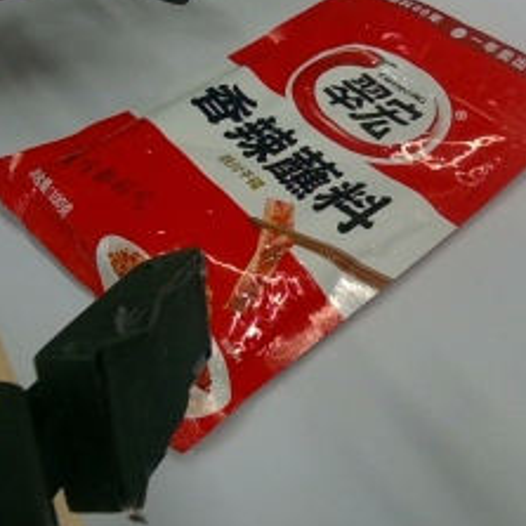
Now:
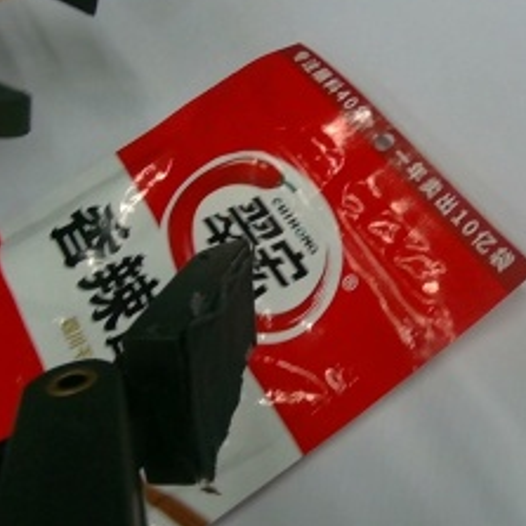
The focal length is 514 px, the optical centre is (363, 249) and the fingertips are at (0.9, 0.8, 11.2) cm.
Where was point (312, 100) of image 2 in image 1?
[392, 13]
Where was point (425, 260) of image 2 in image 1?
[514, 97]
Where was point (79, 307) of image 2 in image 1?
[230, 149]
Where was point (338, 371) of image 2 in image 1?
[468, 172]
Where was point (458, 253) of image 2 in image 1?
out of view
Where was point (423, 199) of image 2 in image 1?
[501, 62]
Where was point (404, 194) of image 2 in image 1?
[485, 61]
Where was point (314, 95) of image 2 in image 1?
[393, 10]
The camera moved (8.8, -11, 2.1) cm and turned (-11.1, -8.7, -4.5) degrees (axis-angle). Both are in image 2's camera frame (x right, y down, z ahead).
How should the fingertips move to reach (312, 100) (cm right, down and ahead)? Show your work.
Match in image 1: (392, 13)
Lens distortion: small
Without the rotation = (392, 13) rotated by (11.1, 8.7, 4.5) degrees = (506, -122)
Shift in y = -122 - 100 = -222 px
Pixels from centre = -122 - 249 = -371 px
Depth = (focal length * move down - pixels from centre * move ahead) / shift = (514 * (-11) - (-371) * 2.1) / (-222) = (-5654 - (-779.1)) / (-222) = -4874.9 / (-222) = 22.0 cm
Right of the camera = (x - centre x) * depth / focal length = (312 - 363) * 22.0 / 514 = -2.2 cm
Down from the camera = (y - centre y) * depth / focal length = (100 - 249) * 22.0 / 514 = -6.4 cm
From the fingertips = (right, down, depth) - fingertips = (-2.2, -6.4, 22.0) - (0.9, 0.8, 11.2) = (-3.1, -7.2, 10.8) cm
Would closing now pinch that exact spot? no
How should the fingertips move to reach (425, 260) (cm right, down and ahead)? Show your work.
Match in image 1: (514, 97)
Lens distortion: small
Without the rotation = (514, 97) rotated by (11.1, 8.7, 4.5) degrees = (638, -16)
Shift in y = -16 - 260 = -276 px
Pixels from centre = -16 - 249 = -265 px
Depth = (focal length * move down - pixels from centre * move ahead) / shift = (514 * (-11) - (-265) * 2.1) / (-276) = (-5654 - (-556.5)) / (-276) = -5097.5 / (-276) = 18.5 cm
Right of the camera = (x - centre x) * depth / focal length = (425 - 363) * 18.5 / 514 = 2.2 cm
Down from the camera = (y - centre y) * depth / focal length = (260 - 249) * 18.5 / 514 = 0.4 cm
From the fingertips = (right, down, depth) - fingertips = (2.2, 0.4, 18.5) - (0.9, 0.8, 11.2) = (1.3, -0.4, 7.3) cm
Would closing now pinch that exact spot? no
